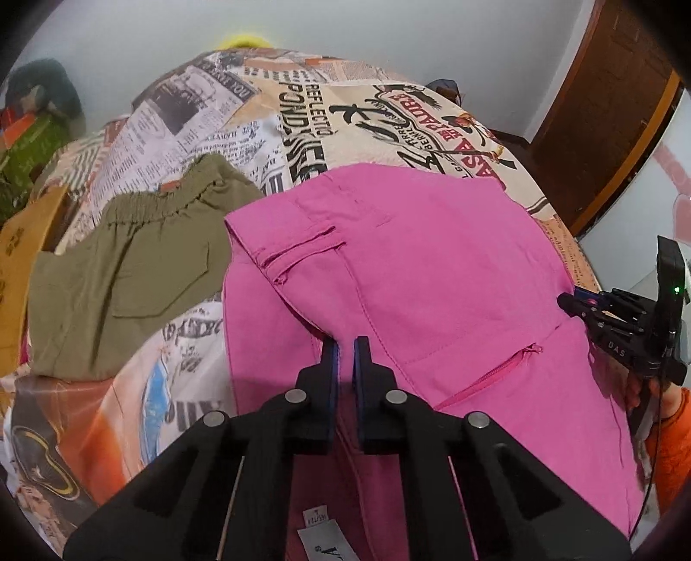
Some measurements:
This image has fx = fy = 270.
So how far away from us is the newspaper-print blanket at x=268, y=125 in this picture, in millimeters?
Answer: 311 millimeters
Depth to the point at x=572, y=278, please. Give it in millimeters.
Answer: 224 millimeters
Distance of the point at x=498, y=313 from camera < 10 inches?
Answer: yes
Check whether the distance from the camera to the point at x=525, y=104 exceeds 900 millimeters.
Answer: yes
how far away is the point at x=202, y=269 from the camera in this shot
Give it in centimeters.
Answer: 20.2 centimeters
